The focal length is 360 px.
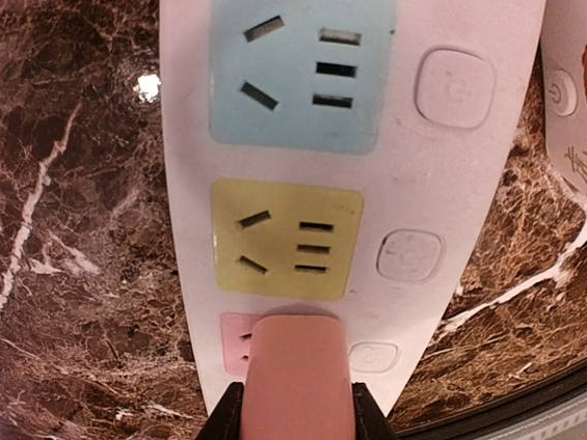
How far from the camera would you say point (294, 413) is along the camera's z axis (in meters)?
0.070

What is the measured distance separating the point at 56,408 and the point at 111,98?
285mm

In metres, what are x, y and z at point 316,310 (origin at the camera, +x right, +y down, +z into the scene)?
(0.006, 0.025, 0.095)

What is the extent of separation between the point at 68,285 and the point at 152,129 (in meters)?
0.095

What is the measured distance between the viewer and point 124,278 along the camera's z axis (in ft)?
0.446

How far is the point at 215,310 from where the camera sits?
0.098 metres

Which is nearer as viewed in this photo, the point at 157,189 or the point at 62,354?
the point at 157,189

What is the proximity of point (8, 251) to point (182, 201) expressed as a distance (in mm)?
127

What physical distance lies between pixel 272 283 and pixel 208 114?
0.149 feet

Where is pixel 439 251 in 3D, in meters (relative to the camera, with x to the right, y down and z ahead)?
(0.036, 0.008, 0.083)

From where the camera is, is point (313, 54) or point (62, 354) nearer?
point (313, 54)

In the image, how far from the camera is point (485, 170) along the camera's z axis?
71mm

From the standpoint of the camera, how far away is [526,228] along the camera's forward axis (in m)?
0.113

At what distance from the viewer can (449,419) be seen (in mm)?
191

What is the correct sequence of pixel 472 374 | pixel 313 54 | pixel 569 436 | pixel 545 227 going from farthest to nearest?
pixel 569 436, pixel 472 374, pixel 545 227, pixel 313 54

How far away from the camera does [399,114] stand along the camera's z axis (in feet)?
0.215

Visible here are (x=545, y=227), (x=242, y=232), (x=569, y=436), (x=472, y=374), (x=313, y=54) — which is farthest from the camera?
(x=569, y=436)

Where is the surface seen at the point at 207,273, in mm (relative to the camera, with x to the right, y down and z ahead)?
(-23, 14, 91)

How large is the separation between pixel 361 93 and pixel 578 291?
0.489ft

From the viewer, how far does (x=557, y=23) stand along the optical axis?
0.065 metres

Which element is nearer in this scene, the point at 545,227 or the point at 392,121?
the point at 392,121

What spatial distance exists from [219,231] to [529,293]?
132mm

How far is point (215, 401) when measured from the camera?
12.8 cm
